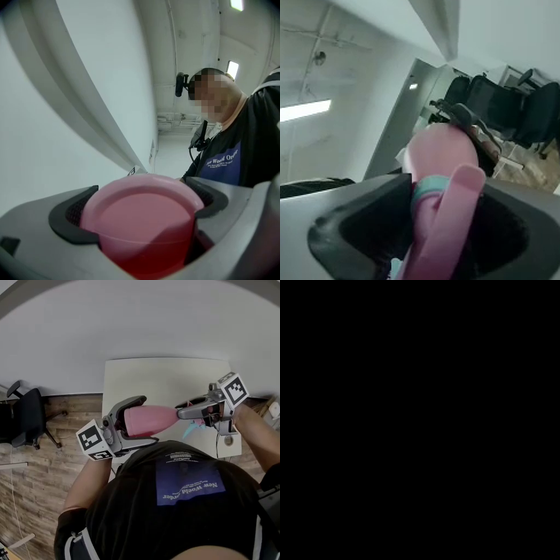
Operator: Has point x=377, y=7 got more than 4.6 feet of space between it and the camera? (yes/no)
Robot: no
Operator: depth of point x=332, y=129
Use a full sentence.
Robot: The estimated depth of point x=332, y=129 from the camera is 13.9 feet.
Operator: Which of point x=422, y=19 or point x=327, y=125 is the shorter distance from the camera? Use a full sentence.
Robot: Of point x=422, y=19 and point x=327, y=125, nearest the camera position is point x=422, y=19.
Operator: Work out how far point x=310, y=16 is from point x=477, y=12. Use a full sentence.
Robot: Point x=310, y=16 and point x=477, y=12 sit about 7.0 feet from each other.
Operator: Now determine: point x=318, y=58 or point x=477, y=12, which is farther from the camera? Use a full sentence.
Robot: Of point x=318, y=58 and point x=477, y=12, the one sitting further away is point x=318, y=58.
Operator: Point x=422, y=19 is how far from point x=332, y=129? Use a full sentence.
Robot: distance from point x=332, y=129 to point x=422, y=19 is roughly 13.5 feet
